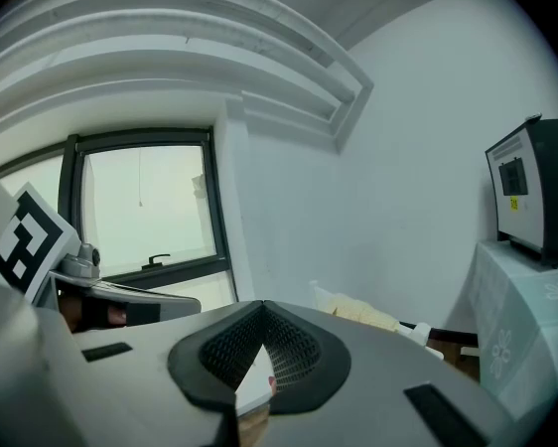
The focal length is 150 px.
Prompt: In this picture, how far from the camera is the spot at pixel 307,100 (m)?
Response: Roughly 1.062 m

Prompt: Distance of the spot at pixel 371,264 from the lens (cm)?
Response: Roughly 117.1 cm

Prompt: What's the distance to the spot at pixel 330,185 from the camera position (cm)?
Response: Roughly 113.5 cm

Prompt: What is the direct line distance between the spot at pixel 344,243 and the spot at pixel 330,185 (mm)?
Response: Roughly 474 mm

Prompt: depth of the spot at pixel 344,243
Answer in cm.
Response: Roughly 116.2 cm

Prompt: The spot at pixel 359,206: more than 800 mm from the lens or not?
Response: Yep

